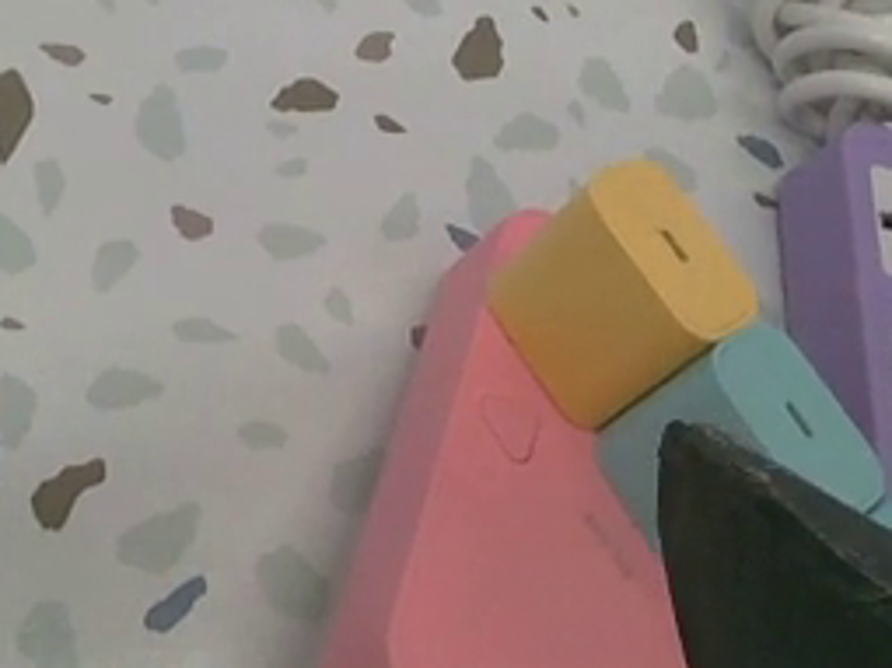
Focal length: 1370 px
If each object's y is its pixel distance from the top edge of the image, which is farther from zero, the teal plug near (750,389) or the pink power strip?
The pink power strip.
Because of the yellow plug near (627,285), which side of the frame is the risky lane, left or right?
Right.
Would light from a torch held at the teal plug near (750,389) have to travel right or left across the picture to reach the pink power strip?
Left.
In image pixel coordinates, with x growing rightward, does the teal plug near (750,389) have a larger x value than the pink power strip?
Yes.
